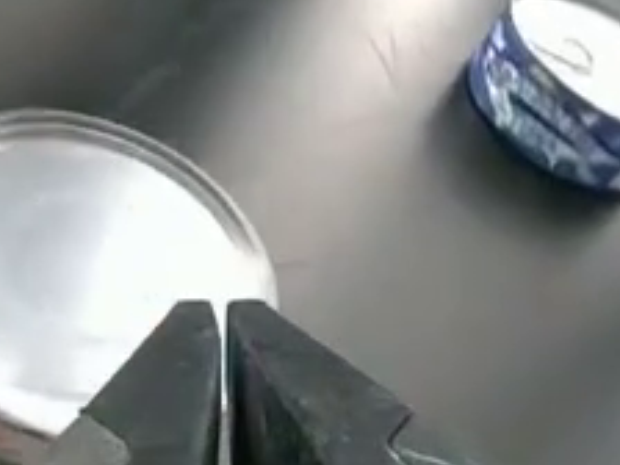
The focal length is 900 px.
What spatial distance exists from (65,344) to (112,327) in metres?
0.012

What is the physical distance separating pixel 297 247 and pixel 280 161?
36 mm

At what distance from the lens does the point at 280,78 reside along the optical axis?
1.061 ft

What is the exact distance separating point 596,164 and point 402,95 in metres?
0.073

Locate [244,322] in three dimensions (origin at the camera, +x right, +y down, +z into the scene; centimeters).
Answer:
(-0.7, 1.0, 9.7)

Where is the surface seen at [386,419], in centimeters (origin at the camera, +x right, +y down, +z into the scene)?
(0.6, 1.5, 7.6)

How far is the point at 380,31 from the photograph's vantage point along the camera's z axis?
376 mm

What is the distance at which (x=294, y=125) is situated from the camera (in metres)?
0.309

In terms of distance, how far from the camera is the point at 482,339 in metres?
0.284

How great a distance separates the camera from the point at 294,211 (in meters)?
0.281

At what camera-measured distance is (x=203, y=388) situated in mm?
80

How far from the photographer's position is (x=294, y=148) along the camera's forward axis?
301 mm

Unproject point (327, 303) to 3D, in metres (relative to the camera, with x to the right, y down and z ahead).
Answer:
(0.004, 0.020, 0.263)

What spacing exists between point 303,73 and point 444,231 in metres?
0.077

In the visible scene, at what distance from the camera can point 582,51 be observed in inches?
14.62

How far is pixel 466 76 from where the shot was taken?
0.381 m
